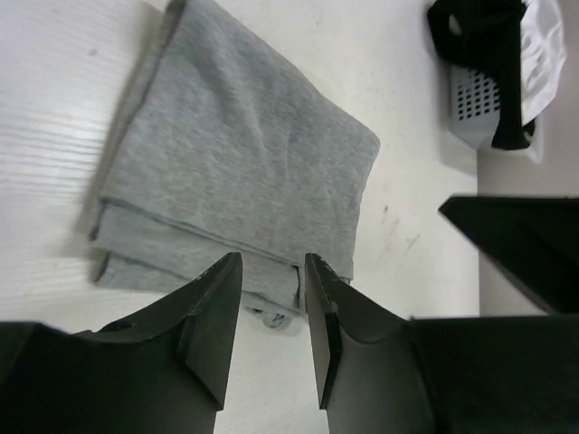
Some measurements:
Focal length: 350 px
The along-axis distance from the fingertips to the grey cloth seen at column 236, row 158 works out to 10.9 centimetres.
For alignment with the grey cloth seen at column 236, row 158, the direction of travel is left.
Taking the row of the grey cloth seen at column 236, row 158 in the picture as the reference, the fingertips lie below it.
